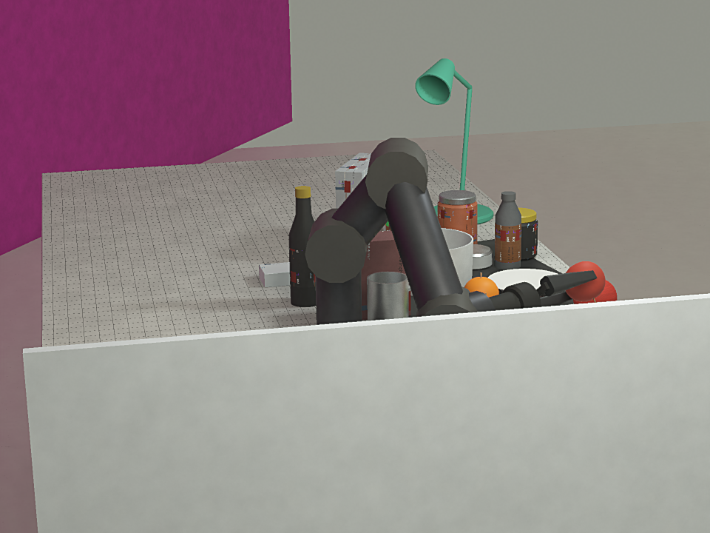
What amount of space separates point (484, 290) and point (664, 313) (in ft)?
1.956

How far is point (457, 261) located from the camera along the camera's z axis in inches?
117.34

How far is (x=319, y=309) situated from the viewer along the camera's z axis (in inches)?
104.18

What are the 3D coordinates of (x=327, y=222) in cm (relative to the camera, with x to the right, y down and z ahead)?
(-4.7, -7.5, 258.9)

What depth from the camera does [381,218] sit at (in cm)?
258.5

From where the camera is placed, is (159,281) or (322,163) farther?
(322,163)

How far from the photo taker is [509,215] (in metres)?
3.123

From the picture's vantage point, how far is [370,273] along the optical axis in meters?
2.838

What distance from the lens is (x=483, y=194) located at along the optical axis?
3.768m

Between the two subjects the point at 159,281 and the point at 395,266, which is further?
the point at 159,281

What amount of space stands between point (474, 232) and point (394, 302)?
59.4 cm

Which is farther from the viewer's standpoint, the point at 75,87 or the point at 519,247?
the point at 75,87

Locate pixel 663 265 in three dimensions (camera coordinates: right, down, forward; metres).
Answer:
(1.121, -0.004, 5.508)

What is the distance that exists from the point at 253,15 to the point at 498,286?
15.770ft

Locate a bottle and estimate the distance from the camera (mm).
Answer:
(297, 249), 2910 mm

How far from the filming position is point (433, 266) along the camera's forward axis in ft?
8.080

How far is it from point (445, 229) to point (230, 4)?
4461 millimetres

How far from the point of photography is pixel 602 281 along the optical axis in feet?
8.577
